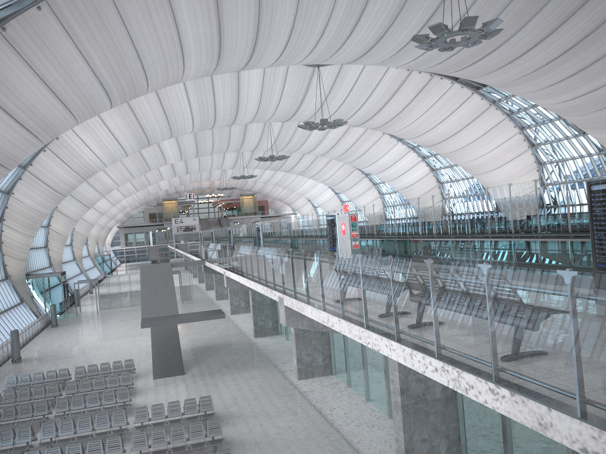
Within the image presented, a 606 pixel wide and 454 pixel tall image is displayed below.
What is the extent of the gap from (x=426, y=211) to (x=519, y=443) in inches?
333

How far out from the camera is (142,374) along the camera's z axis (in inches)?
994

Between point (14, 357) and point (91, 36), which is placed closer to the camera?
point (91, 36)

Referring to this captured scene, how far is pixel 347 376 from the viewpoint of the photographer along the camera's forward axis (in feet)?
69.0

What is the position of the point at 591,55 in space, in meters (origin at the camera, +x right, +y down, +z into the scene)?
(17.73, -10.53, 32.25)

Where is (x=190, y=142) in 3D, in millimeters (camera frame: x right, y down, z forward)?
(-12990, -9837, 60792)

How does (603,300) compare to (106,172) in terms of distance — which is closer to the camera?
(603,300)

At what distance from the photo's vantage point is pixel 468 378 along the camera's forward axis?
5041 millimetres

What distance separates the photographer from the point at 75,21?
21.9 metres

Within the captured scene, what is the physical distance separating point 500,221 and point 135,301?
41.0m

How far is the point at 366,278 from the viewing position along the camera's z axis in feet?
23.8

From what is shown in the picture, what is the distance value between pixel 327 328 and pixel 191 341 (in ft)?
70.8

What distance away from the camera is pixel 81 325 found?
41955 millimetres

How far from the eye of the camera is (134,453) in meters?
16.0

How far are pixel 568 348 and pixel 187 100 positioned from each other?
135ft

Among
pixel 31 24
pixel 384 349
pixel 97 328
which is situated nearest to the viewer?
pixel 384 349

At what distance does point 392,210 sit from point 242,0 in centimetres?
1258

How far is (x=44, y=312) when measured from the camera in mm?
46476

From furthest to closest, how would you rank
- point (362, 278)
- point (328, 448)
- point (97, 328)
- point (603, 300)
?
point (97, 328), point (328, 448), point (362, 278), point (603, 300)

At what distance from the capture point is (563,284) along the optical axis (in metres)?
3.76

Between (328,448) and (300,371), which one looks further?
(300,371)

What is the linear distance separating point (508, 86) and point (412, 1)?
45.4 ft

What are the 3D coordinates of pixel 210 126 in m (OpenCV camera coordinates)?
(-8.48, -9.19, 48.06)
